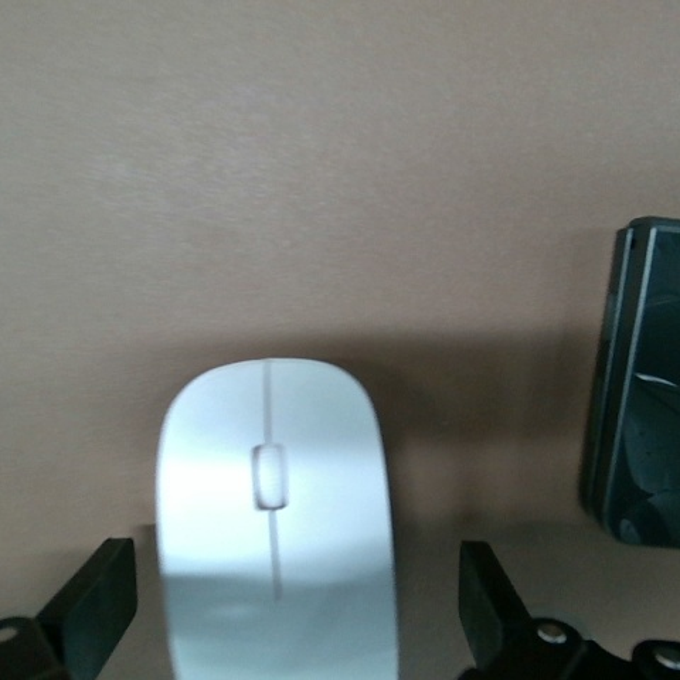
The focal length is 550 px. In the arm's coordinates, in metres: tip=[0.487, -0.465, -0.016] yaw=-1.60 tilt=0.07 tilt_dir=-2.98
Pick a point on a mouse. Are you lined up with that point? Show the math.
Mouse: pixel (274, 509)
Where the gripper would land: (298, 553)
Gap right in the image: about -0.004 m
Gap up in the image: about 0.027 m
Image right, in the arm's axes = (cos(yaw), sin(yaw)) = (cos(-1.60), sin(-1.60)) = (-0.029, -1.000)
Image up, in the arm's axes = (-sin(yaw), cos(yaw)) = (1.000, -0.029)
Move = gap right * image right + gap up * image up = -0.004 * (-0.029, -1.000) + 0.027 * (1.000, -0.029) = (0.027, 0.003) m
Target = tip + move = (0.487, -0.465) + (0.027, 0.003) = (0.514, -0.462) m
Distance to move = sqrt(0.027^2 + 0.003^2) = 0.027 m
Lined up (within 0.02 m)? 0.027 >= 0.02, so no
